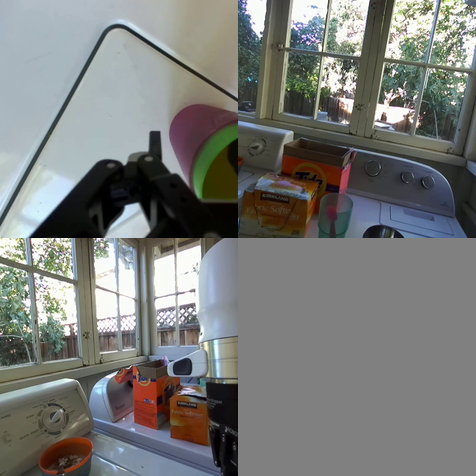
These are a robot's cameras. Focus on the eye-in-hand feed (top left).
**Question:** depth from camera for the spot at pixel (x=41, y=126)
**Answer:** Estimated at 23.9 cm.

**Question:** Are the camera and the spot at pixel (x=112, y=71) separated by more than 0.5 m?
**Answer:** no

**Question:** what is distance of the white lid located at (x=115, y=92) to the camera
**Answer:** The depth is 23.1 cm.

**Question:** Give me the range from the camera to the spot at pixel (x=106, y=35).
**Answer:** Its depth is about 21.3 cm.

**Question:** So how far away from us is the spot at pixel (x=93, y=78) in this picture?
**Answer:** The spot at pixel (x=93, y=78) sits about 22.5 cm away.

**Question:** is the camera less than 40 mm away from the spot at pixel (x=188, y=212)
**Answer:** no

